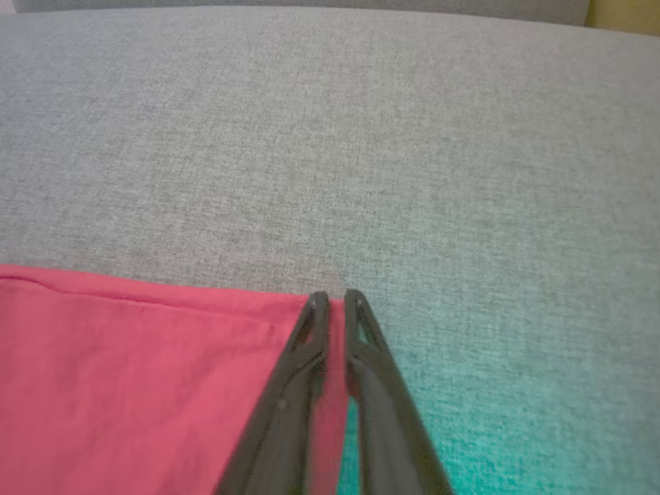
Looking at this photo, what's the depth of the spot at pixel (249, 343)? 9.6 cm.
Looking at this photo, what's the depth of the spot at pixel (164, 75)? 15.7 cm.
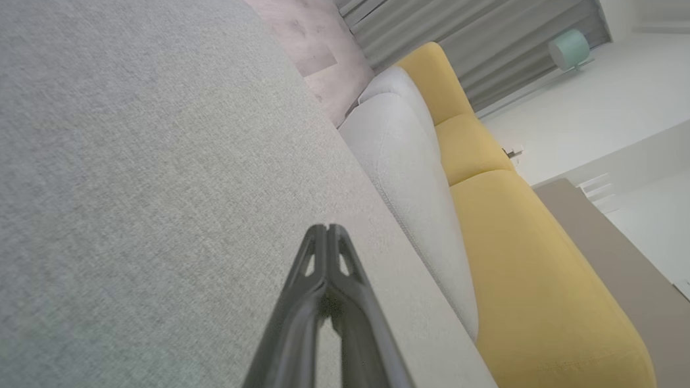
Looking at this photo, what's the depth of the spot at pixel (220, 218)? 18.5 cm.
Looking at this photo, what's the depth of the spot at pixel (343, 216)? 31.6 cm.
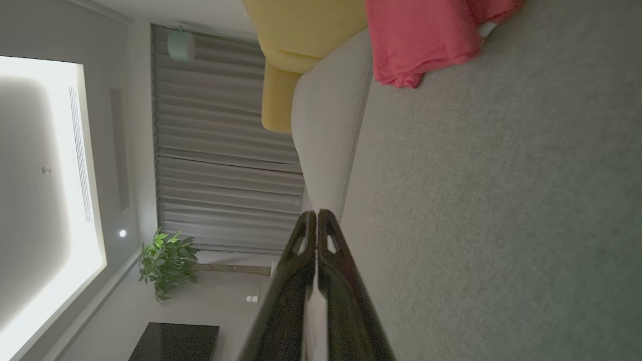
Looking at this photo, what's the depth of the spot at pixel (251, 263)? 381.0 cm.
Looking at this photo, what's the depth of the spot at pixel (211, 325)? 268.7 cm.
